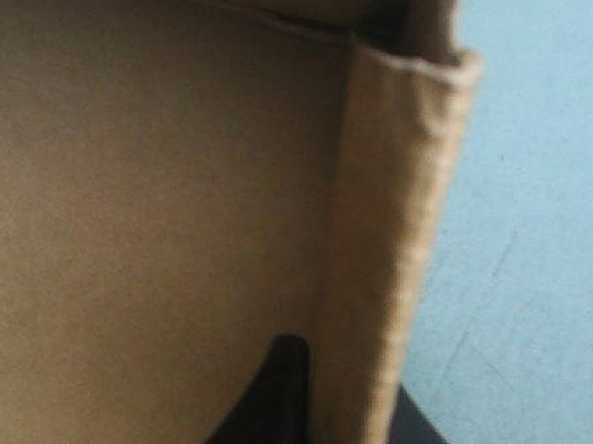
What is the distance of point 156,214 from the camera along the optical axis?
178 millimetres

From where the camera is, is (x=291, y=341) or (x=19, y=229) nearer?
(x=291, y=341)

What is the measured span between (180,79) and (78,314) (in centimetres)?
7.2

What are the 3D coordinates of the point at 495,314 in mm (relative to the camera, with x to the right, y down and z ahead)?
(93, 43, 301)

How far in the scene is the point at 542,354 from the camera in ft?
0.97

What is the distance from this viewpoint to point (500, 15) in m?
0.33

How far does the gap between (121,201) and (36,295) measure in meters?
0.04

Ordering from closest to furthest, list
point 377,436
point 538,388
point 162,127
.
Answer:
1. point 377,436
2. point 162,127
3. point 538,388

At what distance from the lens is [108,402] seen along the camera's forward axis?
189 mm

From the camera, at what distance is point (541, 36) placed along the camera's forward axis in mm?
323

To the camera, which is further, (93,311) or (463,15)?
(463,15)

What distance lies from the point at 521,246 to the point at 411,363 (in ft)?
0.25

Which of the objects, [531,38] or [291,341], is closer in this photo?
[291,341]

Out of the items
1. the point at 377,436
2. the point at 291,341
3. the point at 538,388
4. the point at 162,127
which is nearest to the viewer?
the point at 377,436

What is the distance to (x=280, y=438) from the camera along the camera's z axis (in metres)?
0.08

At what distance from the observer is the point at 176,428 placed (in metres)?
0.19

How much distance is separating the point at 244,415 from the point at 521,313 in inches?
9.38

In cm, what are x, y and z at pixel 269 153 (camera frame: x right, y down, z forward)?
(-0.7, -1.8, 17.3)

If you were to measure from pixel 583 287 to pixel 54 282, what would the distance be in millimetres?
233

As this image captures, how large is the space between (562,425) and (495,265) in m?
0.08

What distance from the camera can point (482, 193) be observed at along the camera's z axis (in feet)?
1.01

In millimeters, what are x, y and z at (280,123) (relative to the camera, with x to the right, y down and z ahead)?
(-4, -26, 171)

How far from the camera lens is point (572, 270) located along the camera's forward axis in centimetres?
30.2
